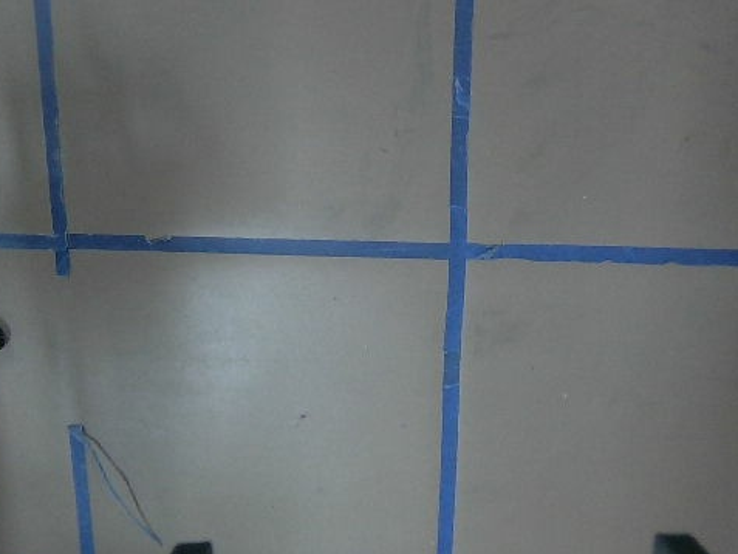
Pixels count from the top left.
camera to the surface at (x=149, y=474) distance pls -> 48.0 centimetres.
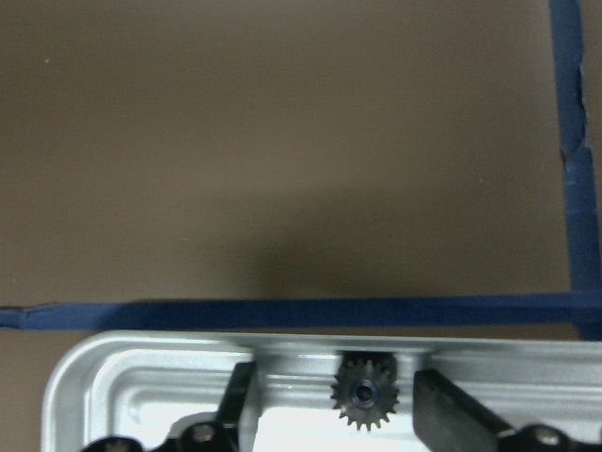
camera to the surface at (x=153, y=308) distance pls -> 16.4 centimetres.
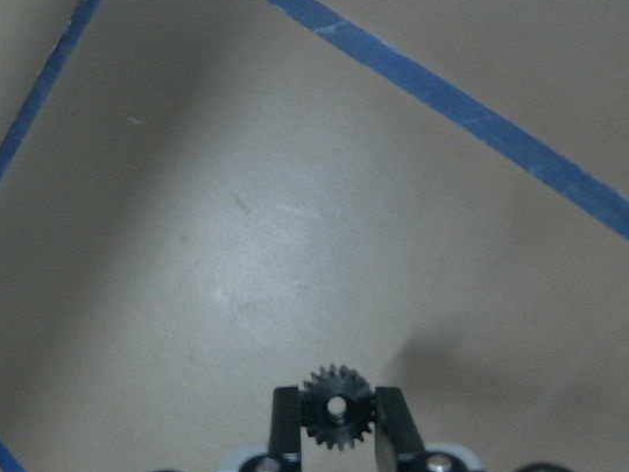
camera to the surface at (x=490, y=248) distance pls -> 17.9 centimetres.
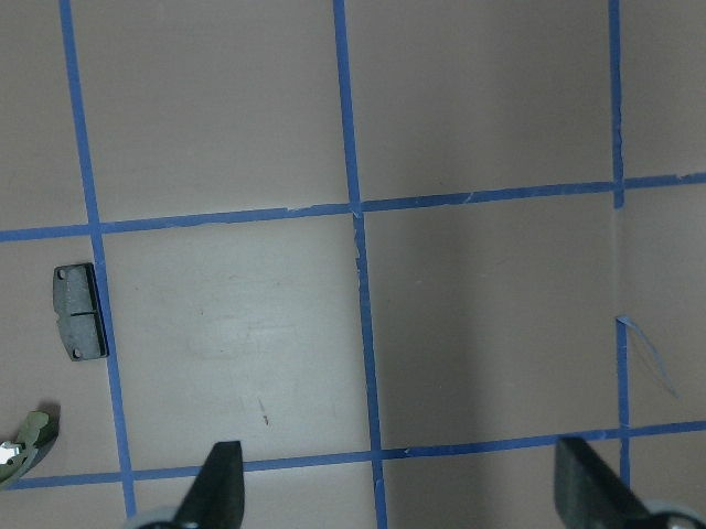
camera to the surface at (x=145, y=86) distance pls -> 45.2 centimetres.
